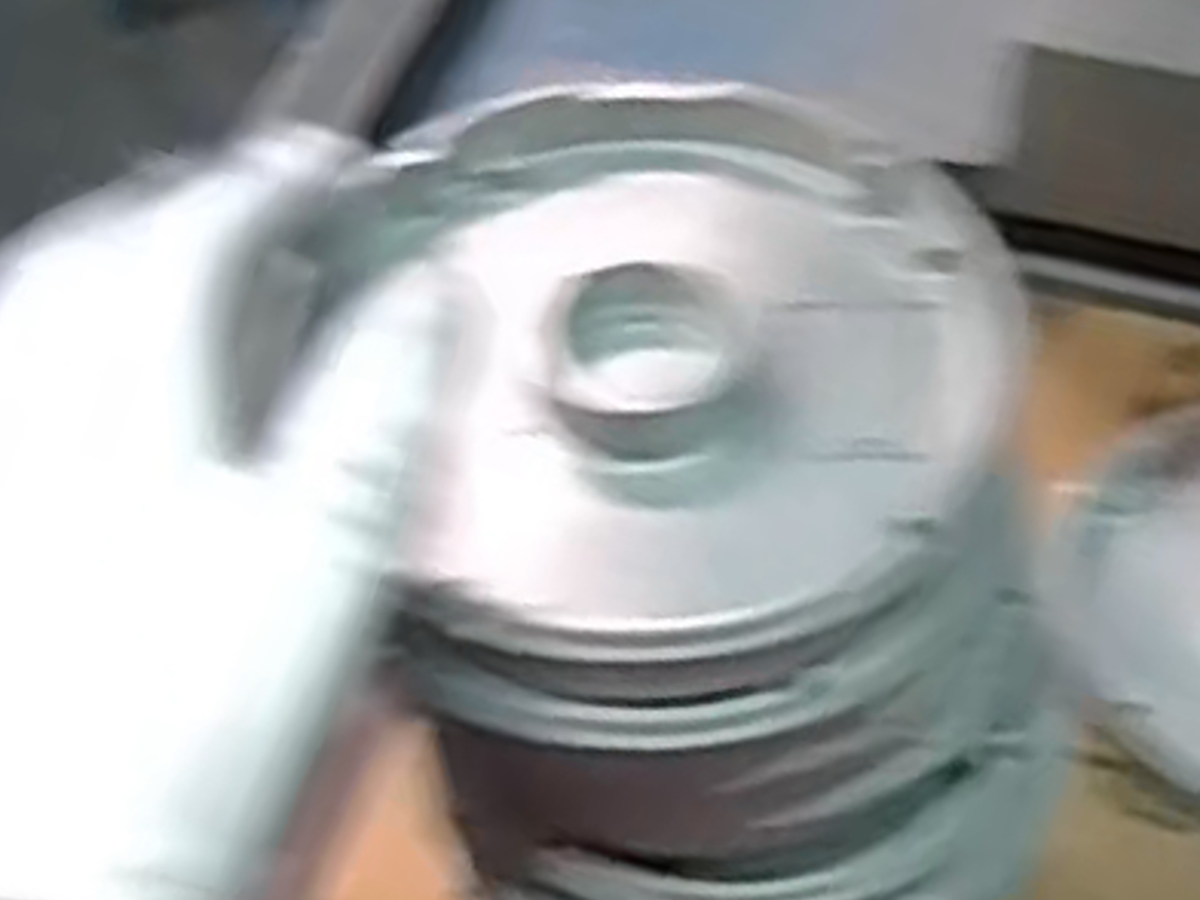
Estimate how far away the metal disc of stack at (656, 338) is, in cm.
38.7
